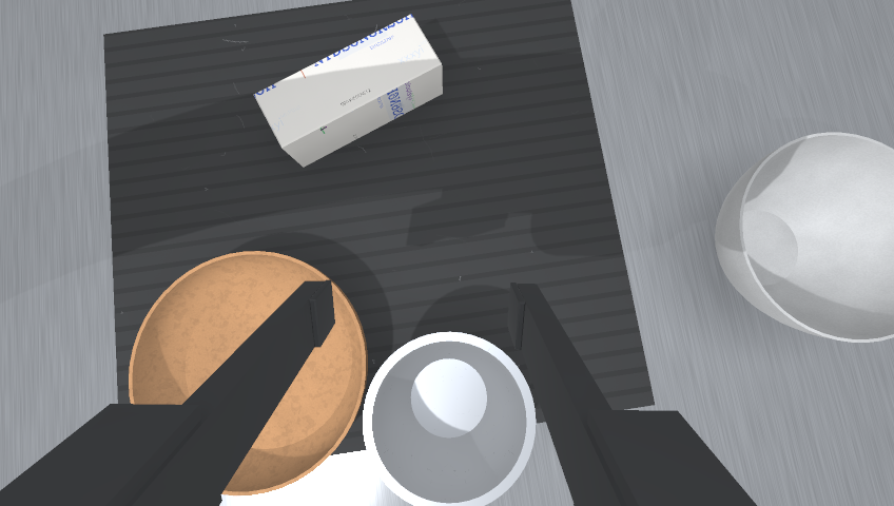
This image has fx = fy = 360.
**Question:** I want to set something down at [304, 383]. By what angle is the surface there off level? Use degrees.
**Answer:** 0

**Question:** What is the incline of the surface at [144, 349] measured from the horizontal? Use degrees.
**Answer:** 82

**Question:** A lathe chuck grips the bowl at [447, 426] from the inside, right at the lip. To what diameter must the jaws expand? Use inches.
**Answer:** 2.9

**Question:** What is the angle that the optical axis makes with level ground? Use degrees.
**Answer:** 83

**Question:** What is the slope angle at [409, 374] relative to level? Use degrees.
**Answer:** 59

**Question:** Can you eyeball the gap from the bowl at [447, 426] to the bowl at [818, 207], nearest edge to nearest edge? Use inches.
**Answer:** 4.7

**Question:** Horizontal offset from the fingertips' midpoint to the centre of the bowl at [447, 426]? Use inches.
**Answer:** 2.3

